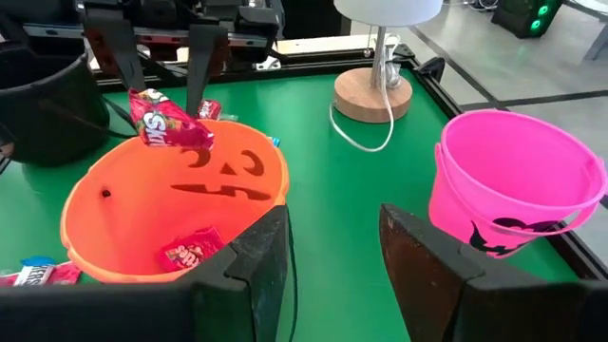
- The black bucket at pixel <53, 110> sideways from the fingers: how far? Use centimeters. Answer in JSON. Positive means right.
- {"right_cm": -33.1}
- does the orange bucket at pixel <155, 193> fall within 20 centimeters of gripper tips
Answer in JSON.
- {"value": false}
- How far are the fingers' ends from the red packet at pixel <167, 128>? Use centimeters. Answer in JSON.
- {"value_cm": 15.7}
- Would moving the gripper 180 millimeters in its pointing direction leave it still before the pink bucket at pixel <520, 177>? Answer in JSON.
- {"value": true}
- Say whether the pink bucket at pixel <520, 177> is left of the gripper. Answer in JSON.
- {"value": false}
